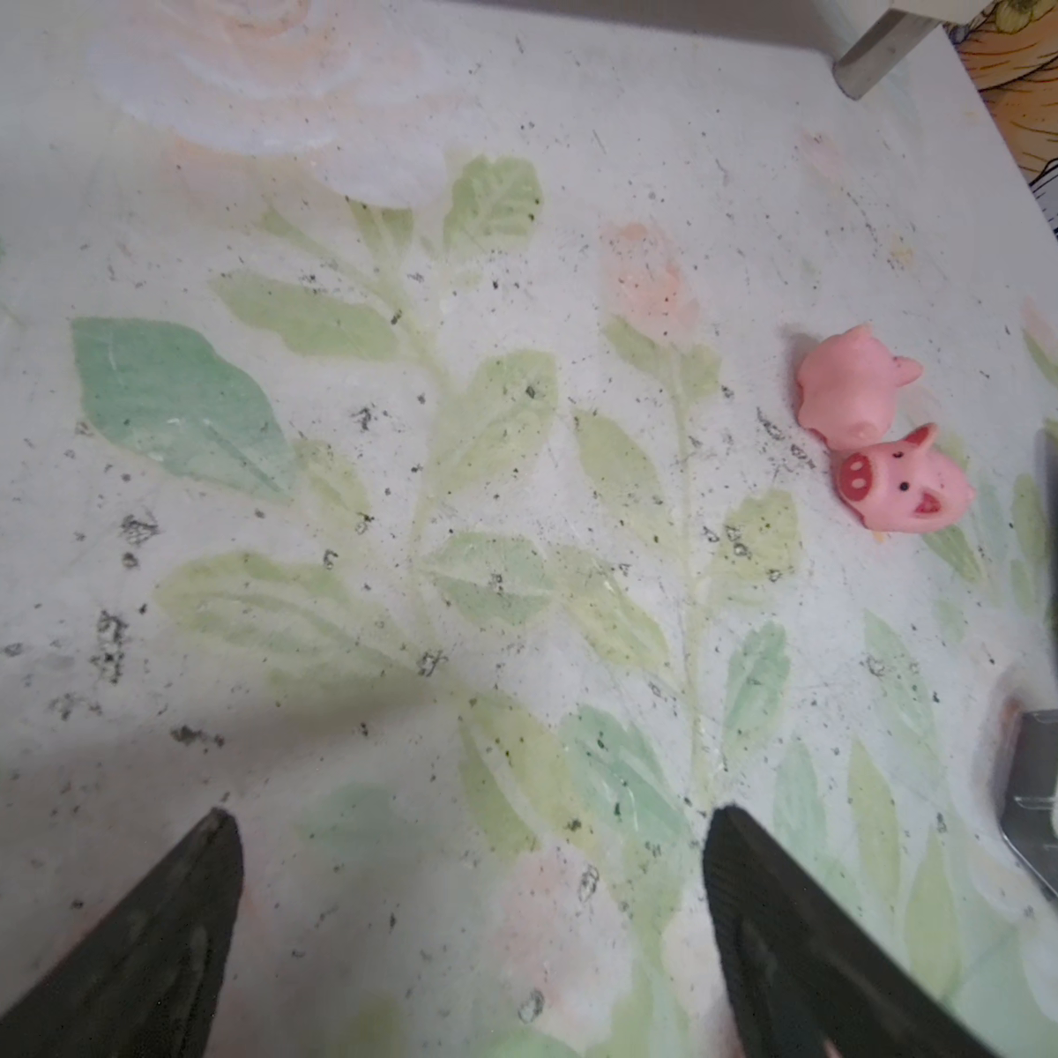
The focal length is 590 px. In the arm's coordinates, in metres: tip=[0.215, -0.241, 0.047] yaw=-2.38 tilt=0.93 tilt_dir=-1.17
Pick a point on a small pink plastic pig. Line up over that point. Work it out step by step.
Small pink plastic pig: at (855, 376)
Spot straight below the gripper: (398, 831)
Offset right in the picture ≈ 0.158 m
Offset up in the picture ≈ 0.134 m
Picture right, in the arm's axes = (cos(yaw), sin(yaw)) = (cos(-2.38), sin(-2.38)) = (-0.724, -0.690)
Picture up, in the arm's axes = (-sin(yaw), cos(yaw)) = (0.690, -0.724)
Move = offset right × picture right + offset up × picture up = 0.158 × (-0.724, -0.690) + 0.134 × (0.690, -0.724) = (-0.022, -0.206) m
Target = tip + move = (0.215, -0.241) + (-0.022, -0.206) = (0.193, -0.447) m
Length of the move = √((-0.022)² + (-0.206)²) = 0.207 m
Lined up already (within 0.02 m)? 0.207 ≥ 0.02, so no
